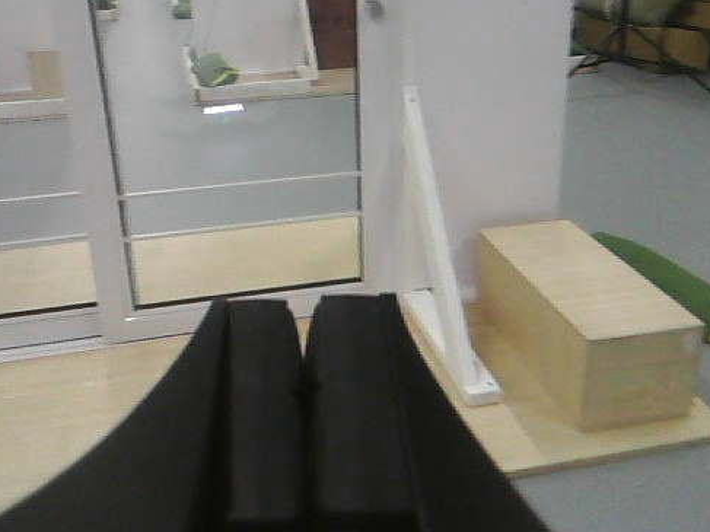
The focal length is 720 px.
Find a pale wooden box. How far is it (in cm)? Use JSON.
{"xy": [611, 347], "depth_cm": 136.4}
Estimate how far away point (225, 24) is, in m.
1.499
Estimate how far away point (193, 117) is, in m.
1.557
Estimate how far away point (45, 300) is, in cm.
167.0
